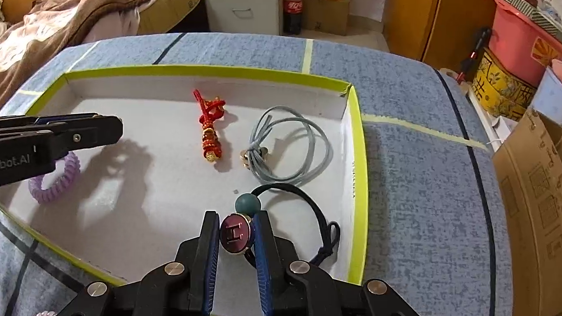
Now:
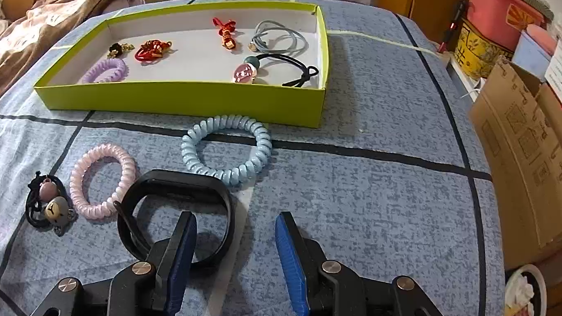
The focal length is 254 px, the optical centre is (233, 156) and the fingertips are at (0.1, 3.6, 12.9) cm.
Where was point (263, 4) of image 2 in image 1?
[268, 75]
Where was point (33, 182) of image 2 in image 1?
out of view
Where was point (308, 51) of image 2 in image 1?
[331, 166]
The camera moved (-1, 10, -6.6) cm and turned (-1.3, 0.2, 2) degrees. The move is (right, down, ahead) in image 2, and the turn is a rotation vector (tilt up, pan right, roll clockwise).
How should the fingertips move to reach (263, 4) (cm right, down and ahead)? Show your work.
Same point in image 1: (268, 75)
Lens distortion: too large to triangulate
Depth: about 23.4 cm
Right of the camera: about 3.1 cm
Down from the camera: about -16.1 cm
Offset = (right, down, depth) - fingertips = (3.1, -16.1, 23.4) - (0.1, 3.6, 12.9) = (3.0, -19.7, 10.5) cm
If I closed now, would that point be between the fingertips? no
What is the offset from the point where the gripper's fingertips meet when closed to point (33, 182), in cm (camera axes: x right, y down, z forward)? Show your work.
Same point in image 1: out of view, so can't triangulate
Depth: about 14.7 cm
Right of the camera: about -15.1 cm
Down from the camera: about 2.0 cm
Offset = (right, down, depth) - fingertips = (-15.1, 2.0, 14.7) - (0.1, 3.6, 12.9) = (-15.2, -1.6, 1.8) cm
If I closed now, would that point be between the fingertips? no
